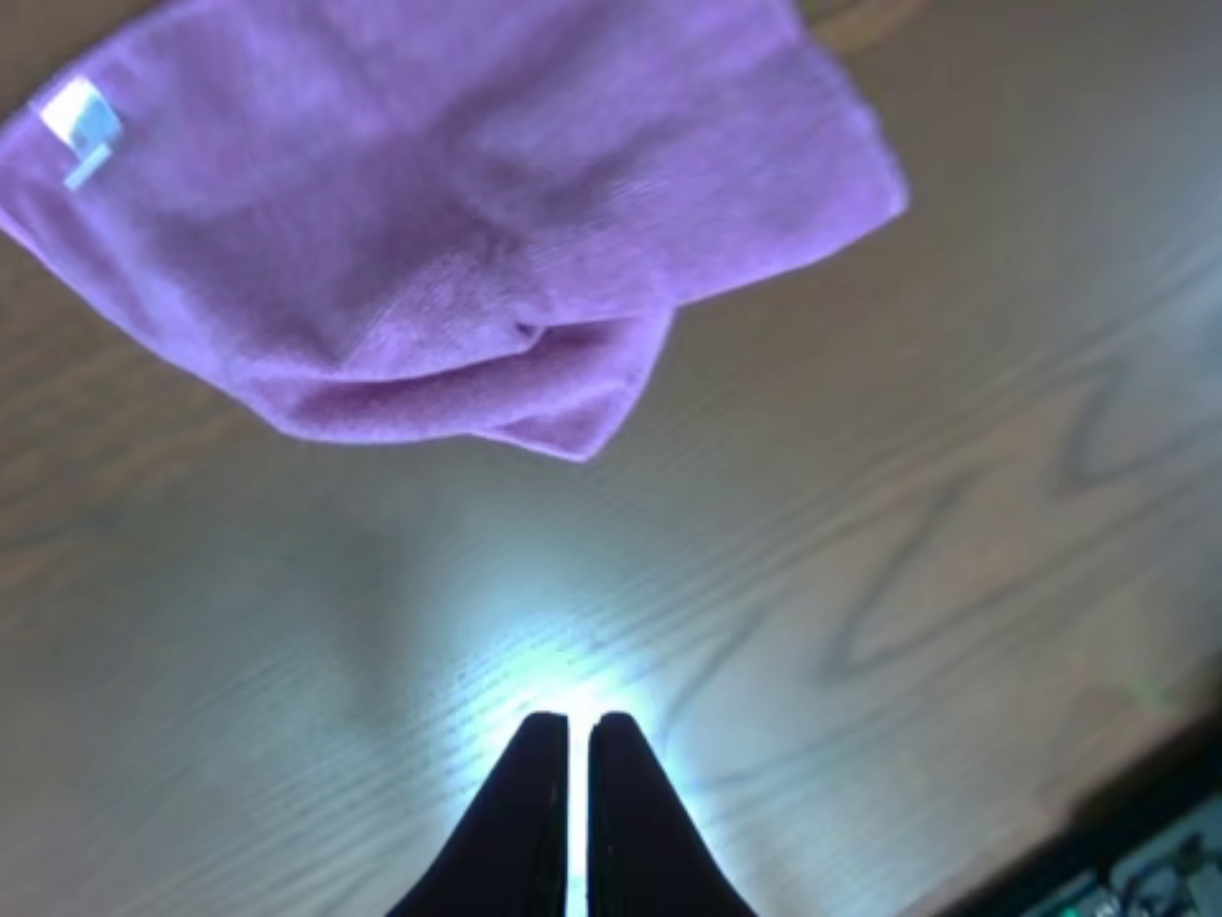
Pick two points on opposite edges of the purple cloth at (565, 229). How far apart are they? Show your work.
True size ≈ 31.7 cm
Opposite edges: (6, 229), (869, 229)
Size in the image = 869 - 6 = 863 px
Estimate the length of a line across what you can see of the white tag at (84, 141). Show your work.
True size ≈ 2.6 cm
Opposite edges: (51, 101), (103, 163)
Size in the image = √((103 - 51)² + (163 - 101)²) = 81 px
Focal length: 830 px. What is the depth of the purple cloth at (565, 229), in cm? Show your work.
Distance = focal length × true size / size in the image = 830 × 31.7 / 863 = 30.5 cm
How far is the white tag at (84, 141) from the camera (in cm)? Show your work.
Distance = focal length × true size / size in the image = 830 × 2.6 / 81 = 26.6 cm
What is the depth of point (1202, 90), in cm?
36.2
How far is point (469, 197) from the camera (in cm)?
29.6
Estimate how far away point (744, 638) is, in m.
0.368
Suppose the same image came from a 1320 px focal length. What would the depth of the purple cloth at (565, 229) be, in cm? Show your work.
Distance = focal length × true size / size in the image = 1320 × 31.7 / 863 = 48.5 cm
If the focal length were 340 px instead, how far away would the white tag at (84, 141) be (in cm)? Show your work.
Distance = focal length × true size / size in the image = 340 × 2.6 / 81 = 10.9 cm
